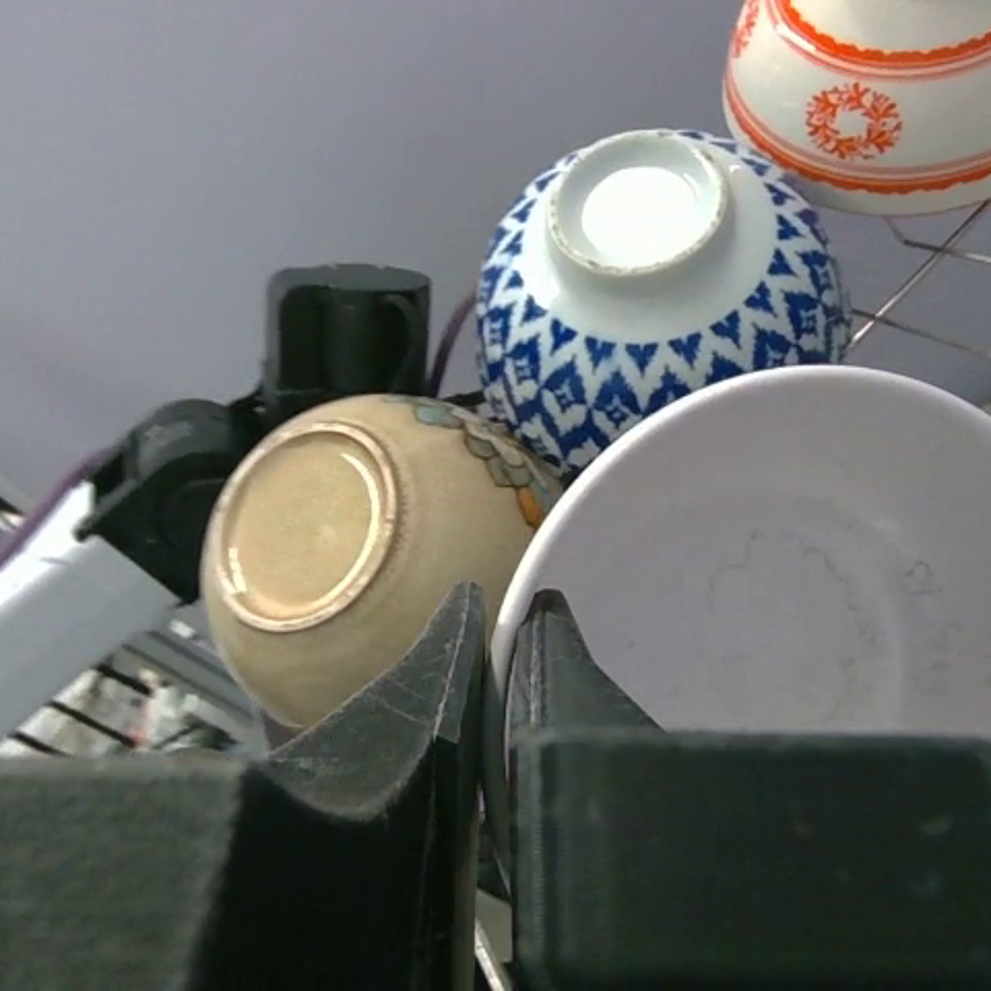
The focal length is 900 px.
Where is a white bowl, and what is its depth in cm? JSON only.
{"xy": [822, 556], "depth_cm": 17.1}
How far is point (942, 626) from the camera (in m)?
0.166
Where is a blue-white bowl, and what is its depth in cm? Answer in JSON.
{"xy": [659, 273], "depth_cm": 22.6}
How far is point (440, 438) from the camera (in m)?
0.245
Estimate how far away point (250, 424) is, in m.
0.402
